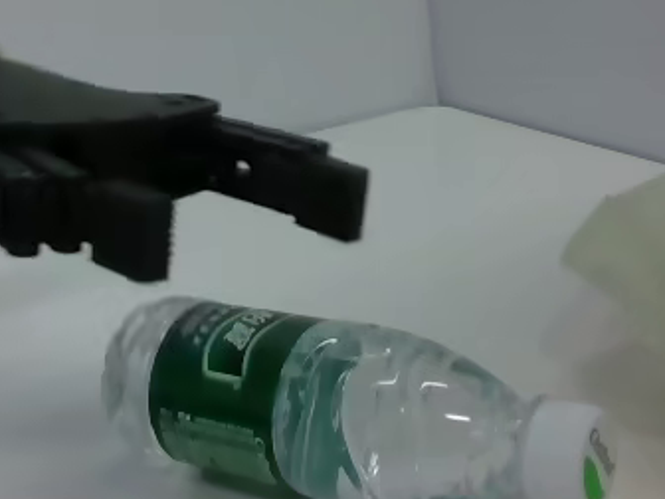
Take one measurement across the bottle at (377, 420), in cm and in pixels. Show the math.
Actual size ≈ 17.9 cm
Edges: (102, 379), (613, 455)
Size in the image = √((613 − 102)² + (455 − 379)²) = 517 px
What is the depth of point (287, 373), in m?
0.383
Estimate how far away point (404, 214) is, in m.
0.689
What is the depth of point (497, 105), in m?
0.853
